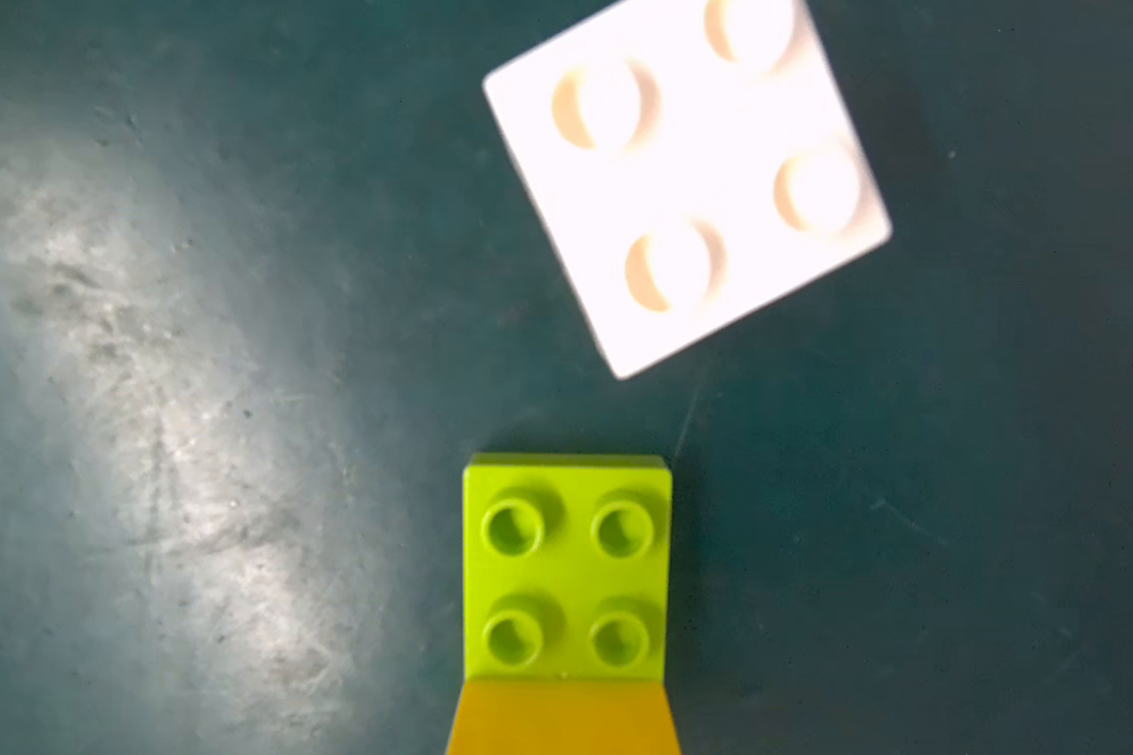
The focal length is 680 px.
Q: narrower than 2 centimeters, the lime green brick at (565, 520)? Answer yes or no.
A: No.
